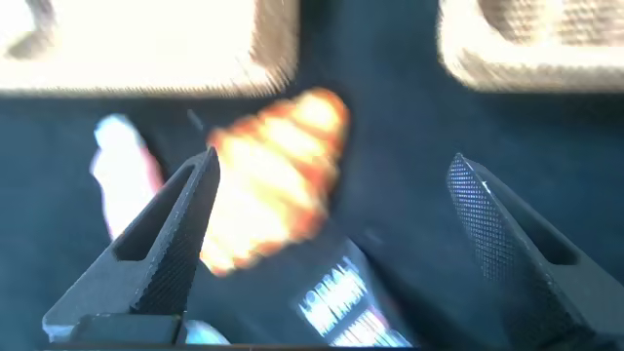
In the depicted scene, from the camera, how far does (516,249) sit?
84mm

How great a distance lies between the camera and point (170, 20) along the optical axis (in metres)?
0.23

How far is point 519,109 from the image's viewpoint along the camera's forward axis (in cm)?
18.2

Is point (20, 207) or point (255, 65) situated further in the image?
point (20, 207)

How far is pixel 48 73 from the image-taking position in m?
0.19

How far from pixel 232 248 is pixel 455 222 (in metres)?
0.15

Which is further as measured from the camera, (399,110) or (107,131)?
(107,131)

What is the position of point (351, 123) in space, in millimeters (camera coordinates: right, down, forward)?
(28, -37, 212)

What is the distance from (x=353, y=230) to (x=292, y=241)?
0.158 feet

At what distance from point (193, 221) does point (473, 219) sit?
0.305 feet

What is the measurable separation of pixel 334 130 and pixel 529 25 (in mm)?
120

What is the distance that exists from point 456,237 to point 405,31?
134 mm

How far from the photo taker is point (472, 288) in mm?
207

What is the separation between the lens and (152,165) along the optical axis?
0.25 meters

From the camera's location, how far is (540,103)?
17.8cm

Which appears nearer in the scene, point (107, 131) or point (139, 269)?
point (139, 269)

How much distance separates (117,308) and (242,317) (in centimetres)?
21.9

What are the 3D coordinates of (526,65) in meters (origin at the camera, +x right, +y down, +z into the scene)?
(0.084, -0.044, 0.121)

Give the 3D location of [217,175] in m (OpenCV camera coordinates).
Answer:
(-0.035, -0.001, 0.122)

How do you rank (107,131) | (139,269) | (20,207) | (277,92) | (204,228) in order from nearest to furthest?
(139,269), (204,228), (277,92), (107,131), (20,207)

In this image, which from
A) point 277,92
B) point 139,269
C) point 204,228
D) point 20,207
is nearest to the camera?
point 139,269

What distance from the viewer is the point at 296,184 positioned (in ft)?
0.63

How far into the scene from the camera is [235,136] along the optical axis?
205mm
